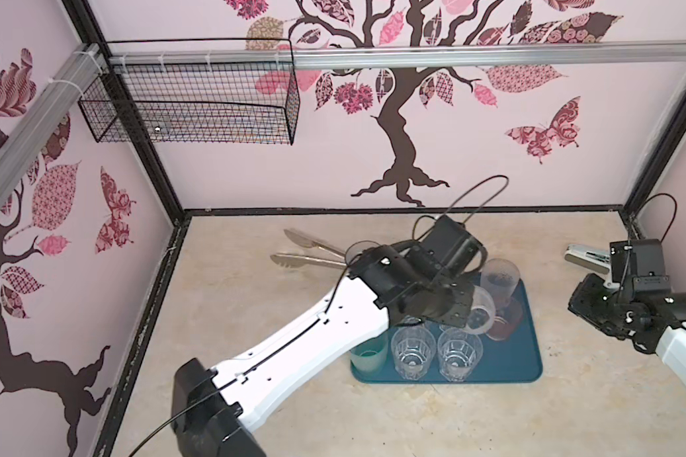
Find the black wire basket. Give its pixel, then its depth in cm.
(160, 88), 95.2 cm
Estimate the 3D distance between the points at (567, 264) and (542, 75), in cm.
43.0
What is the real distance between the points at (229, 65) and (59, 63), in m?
0.284
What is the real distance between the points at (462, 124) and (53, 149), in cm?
80.5
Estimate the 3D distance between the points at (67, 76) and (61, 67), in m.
0.032
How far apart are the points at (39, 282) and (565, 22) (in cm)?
104.4
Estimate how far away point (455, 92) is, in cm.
103.7
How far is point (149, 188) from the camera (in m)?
1.152
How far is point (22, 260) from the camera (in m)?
0.748
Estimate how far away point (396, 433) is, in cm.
88.1
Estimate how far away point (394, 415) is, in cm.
90.2
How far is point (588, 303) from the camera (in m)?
0.750
